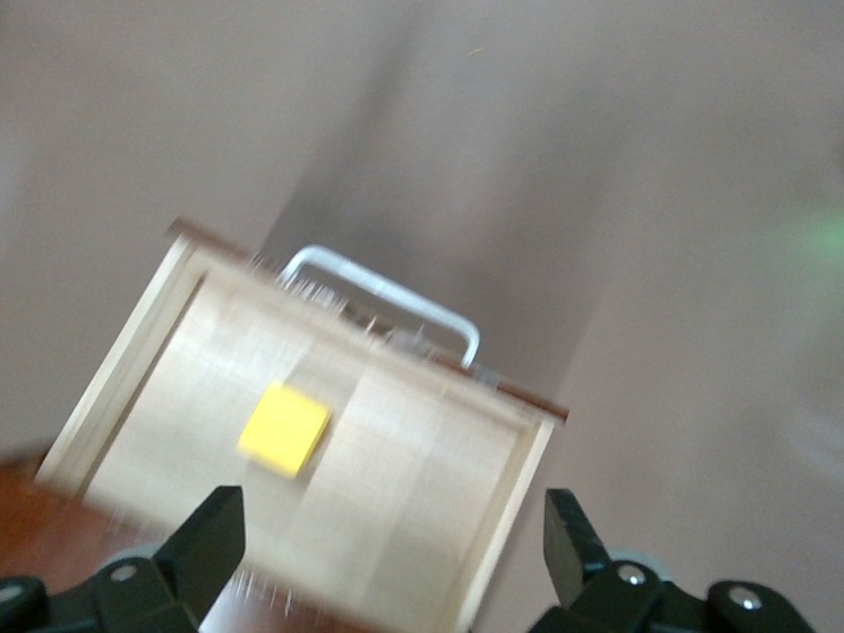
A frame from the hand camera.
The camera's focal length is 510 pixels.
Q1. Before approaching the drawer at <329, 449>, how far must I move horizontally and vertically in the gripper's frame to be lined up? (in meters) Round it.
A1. 0.07 meters left; 0.06 meters down.

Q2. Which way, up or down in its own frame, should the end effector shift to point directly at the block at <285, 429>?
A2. Down.

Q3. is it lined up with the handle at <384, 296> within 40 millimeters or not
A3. No.

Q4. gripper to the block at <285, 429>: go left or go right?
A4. Left.

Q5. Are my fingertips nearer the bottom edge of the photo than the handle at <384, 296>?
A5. Yes.

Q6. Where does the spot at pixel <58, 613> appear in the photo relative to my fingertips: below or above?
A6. Below.

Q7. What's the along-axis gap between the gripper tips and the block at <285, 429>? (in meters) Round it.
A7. 0.21 meters.

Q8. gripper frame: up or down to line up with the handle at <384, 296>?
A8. Up.

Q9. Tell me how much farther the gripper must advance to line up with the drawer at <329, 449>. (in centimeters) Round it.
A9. 23 centimeters.

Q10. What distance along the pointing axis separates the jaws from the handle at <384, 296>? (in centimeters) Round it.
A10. 39 centimeters.

